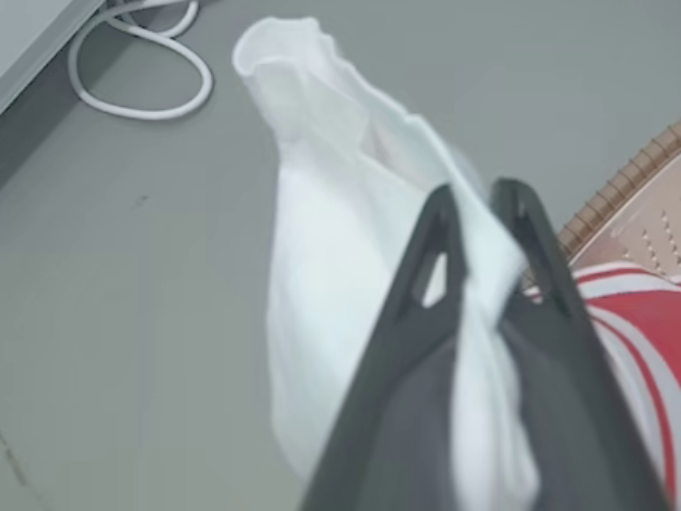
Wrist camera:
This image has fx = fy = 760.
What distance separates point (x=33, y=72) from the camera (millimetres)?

approximately 614 millimeters

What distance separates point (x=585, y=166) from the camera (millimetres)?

approximately 463 millimeters

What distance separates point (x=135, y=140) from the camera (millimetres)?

approximately 637 millimeters

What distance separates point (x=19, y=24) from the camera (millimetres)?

approximately 585 millimeters

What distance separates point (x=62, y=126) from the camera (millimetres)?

approximately 677 millimeters

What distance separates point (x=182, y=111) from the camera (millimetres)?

approximately 620 millimeters

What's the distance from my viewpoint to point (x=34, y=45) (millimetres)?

approximately 603 millimeters

